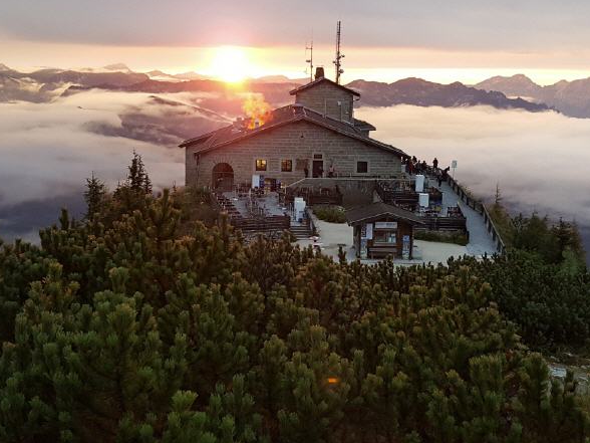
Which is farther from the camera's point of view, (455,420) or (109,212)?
(109,212)

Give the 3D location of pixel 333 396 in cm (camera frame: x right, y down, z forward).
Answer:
(34, 157, 582)

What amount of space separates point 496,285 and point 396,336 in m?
11.6

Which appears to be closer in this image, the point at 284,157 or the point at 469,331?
the point at 469,331

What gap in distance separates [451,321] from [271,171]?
112ft

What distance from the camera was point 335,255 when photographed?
26426 millimetres

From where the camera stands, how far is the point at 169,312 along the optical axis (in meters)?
7.26

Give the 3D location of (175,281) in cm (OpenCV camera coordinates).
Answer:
(-159, 80, 835)

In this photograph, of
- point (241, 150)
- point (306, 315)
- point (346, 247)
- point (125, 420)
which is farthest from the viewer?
point (241, 150)

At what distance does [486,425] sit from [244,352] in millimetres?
2342

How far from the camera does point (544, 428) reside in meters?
6.17

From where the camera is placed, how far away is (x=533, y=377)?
6.16 m

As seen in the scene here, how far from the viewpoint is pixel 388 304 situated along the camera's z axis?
9113 mm

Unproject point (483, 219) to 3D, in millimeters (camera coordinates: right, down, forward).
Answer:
(10837, -147, 37191)

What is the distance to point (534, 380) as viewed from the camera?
6141mm

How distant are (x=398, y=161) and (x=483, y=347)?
120 ft

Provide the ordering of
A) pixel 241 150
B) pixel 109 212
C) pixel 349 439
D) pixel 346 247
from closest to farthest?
pixel 349 439
pixel 109 212
pixel 346 247
pixel 241 150

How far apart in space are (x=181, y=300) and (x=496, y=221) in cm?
3244

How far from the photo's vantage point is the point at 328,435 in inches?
233

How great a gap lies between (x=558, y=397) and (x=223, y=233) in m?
5.51

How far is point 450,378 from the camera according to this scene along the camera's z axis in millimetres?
6373

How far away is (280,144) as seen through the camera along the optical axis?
41.4 m

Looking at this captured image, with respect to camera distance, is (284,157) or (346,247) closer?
(346,247)
